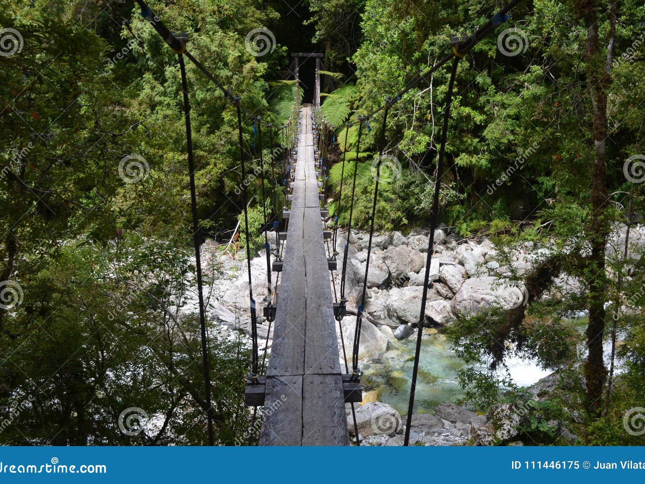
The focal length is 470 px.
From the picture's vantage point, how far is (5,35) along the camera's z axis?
2.23m

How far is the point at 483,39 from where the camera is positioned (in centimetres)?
832

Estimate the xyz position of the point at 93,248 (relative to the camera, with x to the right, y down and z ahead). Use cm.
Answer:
(-219, 7, 452)

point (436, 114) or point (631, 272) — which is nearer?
point (631, 272)

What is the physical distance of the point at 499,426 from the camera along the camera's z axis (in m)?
4.34

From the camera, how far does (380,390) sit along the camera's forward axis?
18.6ft

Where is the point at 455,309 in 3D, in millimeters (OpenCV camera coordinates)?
(1977, 998, 7023)

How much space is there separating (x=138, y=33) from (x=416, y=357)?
31.7ft

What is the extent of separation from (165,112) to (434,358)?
20.3 ft

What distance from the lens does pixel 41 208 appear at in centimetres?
262

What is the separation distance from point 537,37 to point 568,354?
3597 mm

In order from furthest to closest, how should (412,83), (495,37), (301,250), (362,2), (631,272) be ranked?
(362,2)
(495,37)
(631,272)
(301,250)
(412,83)

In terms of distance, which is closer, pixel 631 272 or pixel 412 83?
pixel 412 83

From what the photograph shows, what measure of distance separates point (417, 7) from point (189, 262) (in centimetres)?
538

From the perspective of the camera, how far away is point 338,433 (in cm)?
161

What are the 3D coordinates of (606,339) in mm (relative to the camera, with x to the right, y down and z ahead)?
(2380, 814, 3960)

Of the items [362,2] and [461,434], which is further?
[362,2]

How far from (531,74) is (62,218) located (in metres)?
7.17

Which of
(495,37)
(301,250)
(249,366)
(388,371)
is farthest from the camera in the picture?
(495,37)

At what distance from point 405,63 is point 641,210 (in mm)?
4989

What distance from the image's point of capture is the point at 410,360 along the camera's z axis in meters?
6.38

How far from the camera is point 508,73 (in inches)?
347

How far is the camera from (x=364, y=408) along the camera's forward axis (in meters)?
5.05
